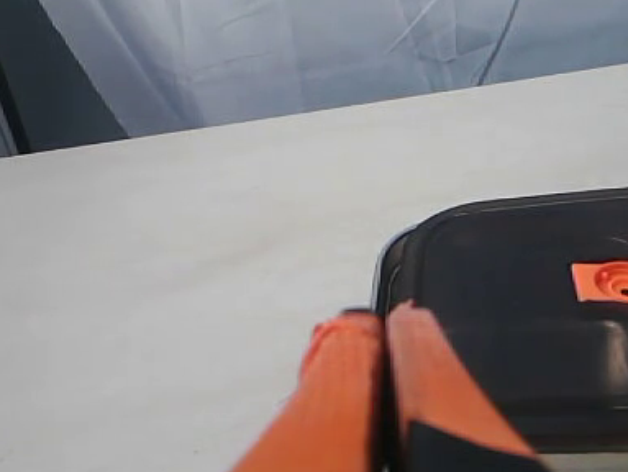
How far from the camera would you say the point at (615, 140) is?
58.1 cm
